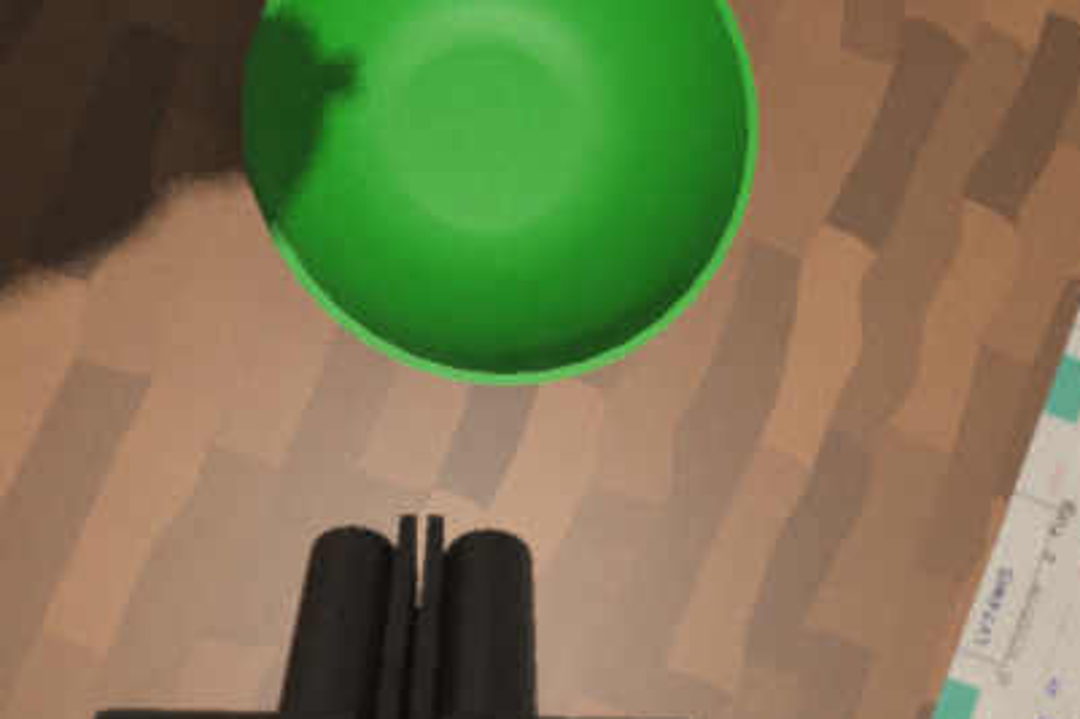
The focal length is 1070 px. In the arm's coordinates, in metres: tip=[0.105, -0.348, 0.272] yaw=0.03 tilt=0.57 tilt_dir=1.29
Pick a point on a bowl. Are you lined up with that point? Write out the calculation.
Bowl: pixel (499, 122)
Where the gripper would land: (329, 364)
Offset right in the image ≈ 0.048 m
Offset up in the image ≈ 0.074 m
Image right, in the arm's axes = (cos(yaw), sin(yaw)) = (cos(0.03), sin(0.03)) = (1.000, 0.030)
Image up, in the arm's axes = (-sin(yaw), cos(yaw)) = (-0.030, 1.000)
Move = offset right × image right + offset up × image up = 0.048 × (1.000, 0.030) + 0.074 × (-0.030, 1.000) = (0.046, 0.075) m
Goal = tip + move = (0.105, -0.348) + (0.046, 0.075) = (0.151, -0.273) m
Length of the move = √(0.046² + 0.075²) = 0.088 m
Lined up (within 0.02 m)? 0.088 ≥ 0.02, so no
